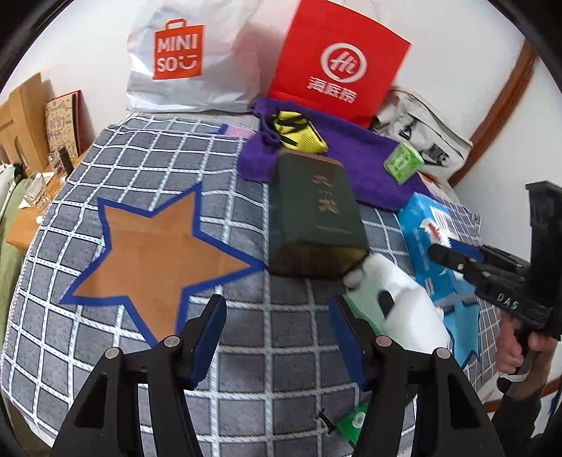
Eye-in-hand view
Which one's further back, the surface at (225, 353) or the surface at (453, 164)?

the surface at (453, 164)

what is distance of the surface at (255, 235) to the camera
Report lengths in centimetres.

roughly 21.4 centimetres

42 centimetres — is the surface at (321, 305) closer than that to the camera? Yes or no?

yes

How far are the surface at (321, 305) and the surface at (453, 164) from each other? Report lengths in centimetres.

roughly 58.0 centimetres

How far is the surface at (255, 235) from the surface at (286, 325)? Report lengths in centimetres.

roughly 9.2 centimetres

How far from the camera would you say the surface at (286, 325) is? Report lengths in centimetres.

roughly 17.8 centimetres

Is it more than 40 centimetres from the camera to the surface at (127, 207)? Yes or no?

no

